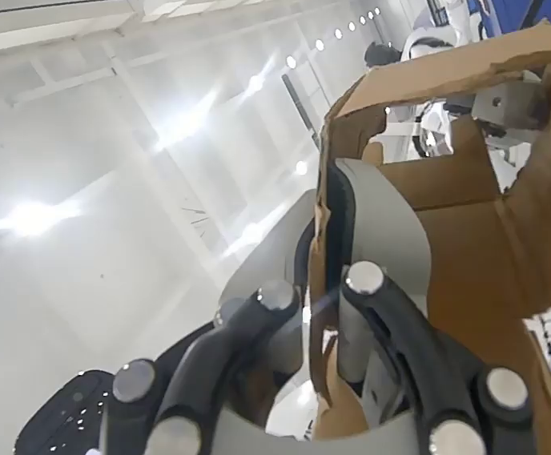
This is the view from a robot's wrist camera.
camera range to the spot at (x=271, y=177): 5.71 m.
nearer the camera, the spot at (x=26, y=275) or the spot at (x=143, y=121): The spot at (x=26, y=275).
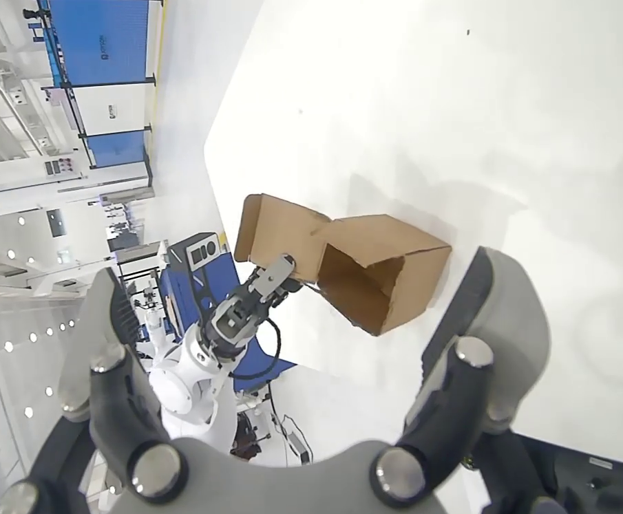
camera range to the spot at (x=481, y=318): 0.09 m.
nearer the camera, the spot at (x=489, y=215) or the spot at (x=416, y=365): The spot at (x=489, y=215).
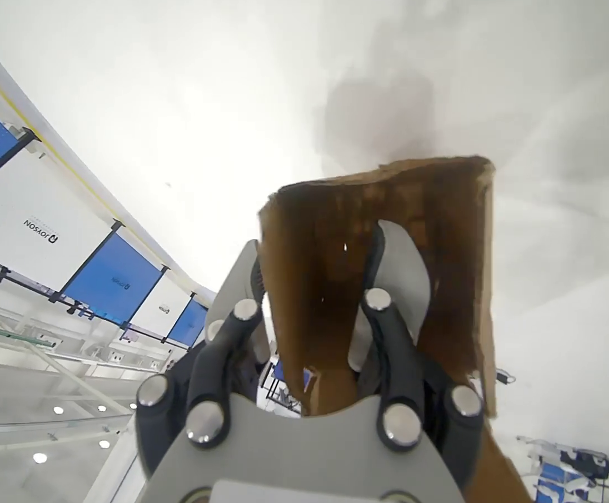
camera range to the spot at (x=343, y=109): 0.15 m.
nearer the camera, the spot at (x=473, y=437) or the spot at (x=520, y=199): The spot at (x=473, y=437).
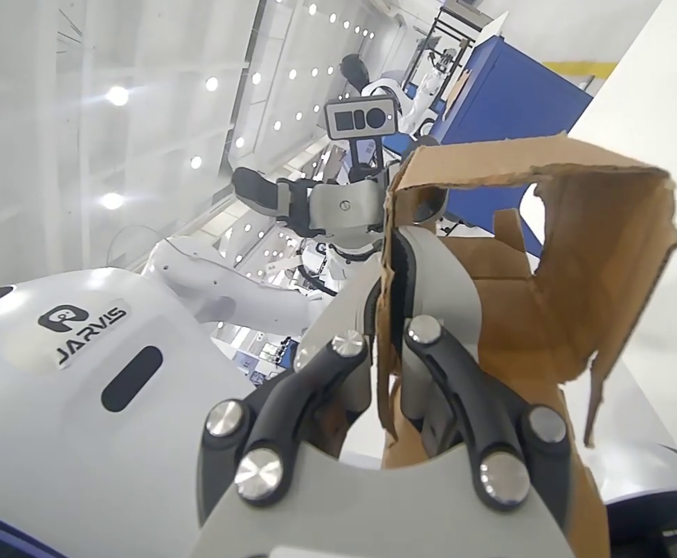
camera range to the spot at (x=57, y=99): 3.32 m.
nearer the camera, the spot at (x=235, y=217) or the spot at (x=193, y=93): The spot at (x=193, y=93).
